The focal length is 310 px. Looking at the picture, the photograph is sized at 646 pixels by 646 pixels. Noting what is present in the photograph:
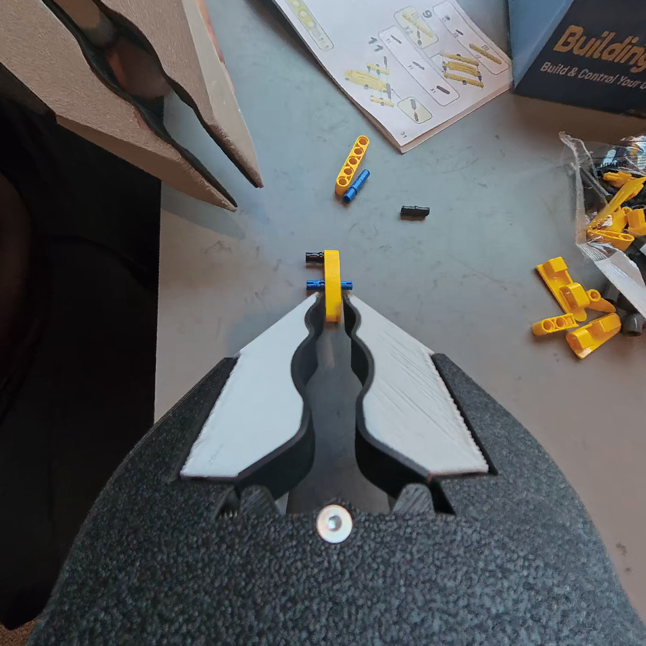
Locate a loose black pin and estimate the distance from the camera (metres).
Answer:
(414, 211), 0.176 metres

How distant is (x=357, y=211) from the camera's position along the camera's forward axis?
17.9cm

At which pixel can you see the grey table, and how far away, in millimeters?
(466, 279), 171 millimeters

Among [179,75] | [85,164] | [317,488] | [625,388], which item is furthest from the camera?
[85,164]

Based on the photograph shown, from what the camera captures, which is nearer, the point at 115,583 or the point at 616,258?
the point at 115,583

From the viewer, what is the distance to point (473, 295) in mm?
168

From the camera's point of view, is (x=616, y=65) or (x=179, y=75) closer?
(x=179, y=75)

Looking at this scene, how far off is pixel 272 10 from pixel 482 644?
321mm

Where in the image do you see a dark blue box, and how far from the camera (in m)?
[611,43], 0.177 m

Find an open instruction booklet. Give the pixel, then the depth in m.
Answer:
(386,35), 0.215 m

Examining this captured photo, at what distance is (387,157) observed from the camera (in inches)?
7.52

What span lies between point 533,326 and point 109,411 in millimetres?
275

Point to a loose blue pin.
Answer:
(356,186)

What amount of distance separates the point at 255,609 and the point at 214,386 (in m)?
0.05

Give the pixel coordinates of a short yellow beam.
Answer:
[332, 285]

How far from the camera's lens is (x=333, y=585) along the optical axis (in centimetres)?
4.4

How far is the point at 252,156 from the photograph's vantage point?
0.13 m

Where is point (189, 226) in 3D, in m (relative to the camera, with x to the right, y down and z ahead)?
(-0.071, -0.052, 0.169)

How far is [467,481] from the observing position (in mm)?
61

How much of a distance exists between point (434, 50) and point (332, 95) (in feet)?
0.29

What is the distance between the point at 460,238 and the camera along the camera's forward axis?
178mm

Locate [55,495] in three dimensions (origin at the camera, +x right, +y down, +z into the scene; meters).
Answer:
(-0.165, 0.107, 0.196)

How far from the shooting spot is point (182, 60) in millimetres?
109
